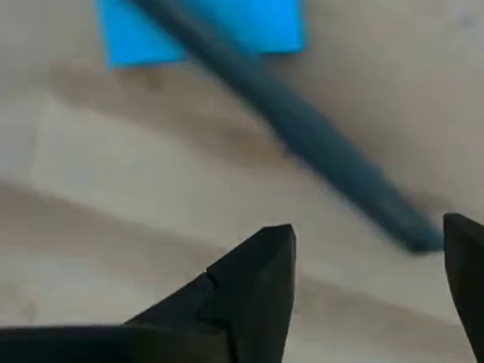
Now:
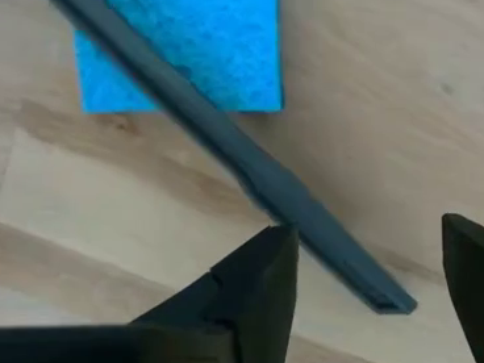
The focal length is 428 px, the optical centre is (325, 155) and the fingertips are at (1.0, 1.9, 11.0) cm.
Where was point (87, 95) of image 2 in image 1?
[111, 46]
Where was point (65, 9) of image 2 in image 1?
out of view
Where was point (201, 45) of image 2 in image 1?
out of view
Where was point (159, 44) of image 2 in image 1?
out of view
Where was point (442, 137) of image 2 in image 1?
[466, 68]
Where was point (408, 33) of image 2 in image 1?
out of view
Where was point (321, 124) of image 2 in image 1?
[344, 61]
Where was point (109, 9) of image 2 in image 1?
out of view
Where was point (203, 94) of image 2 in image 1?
[226, 36]
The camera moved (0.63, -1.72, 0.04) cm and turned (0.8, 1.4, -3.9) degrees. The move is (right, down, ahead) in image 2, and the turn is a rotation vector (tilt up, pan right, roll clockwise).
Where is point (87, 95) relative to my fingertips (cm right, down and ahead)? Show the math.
Match in image 1: (111, 46)
Lens distortion: small
Corrected for the turn = (111, 46) rotated by (-0.8, -1.4, 3.9) degrees = (106, 36)
Parallax in y = 36 - 95 = -59 px
Pixels from centre = 36 - 155 = -119 px
Depth = (focal length * move down - pixels from centre * move ahead) / parallax = (428 * (-1.72) - (-119) * 0.04) / (-59) = (-736.16 - (-4.76)) / (-59) = -731.4 / (-59) = 12.4 cm
Right of the camera = (x - centre x) * depth / focal length = (87 - 325) * 12.4 / 428 = -6.9 cm
Down from the camera = (y - centre y) * depth / focal length = (95 - 155) * 12.4 / 428 = -1.7 cm
Offset = (right, down, depth) - fingertips = (-6.9, -1.7, 12.4) - (1.0, 1.9, 11.0) = (-7.9, -3.6, 1.4) cm
Would the fingertips close on that exact spot? no
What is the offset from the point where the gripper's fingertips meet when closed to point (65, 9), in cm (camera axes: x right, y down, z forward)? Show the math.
Match in image 1: out of view, so can't triangulate
Depth ≈ 11.1 cm
Right of the camera ≈ -6.9 cm
Down from the camera ≈ -3.8 cm
Offset = (right, down, depth) - fingertips = (-6.9, -3.8, 11.1) - (1.0, 1.9, 11.0) = (-7.9, -5.7, 0.1) cm
Would the fingertips close on that exact spot? no
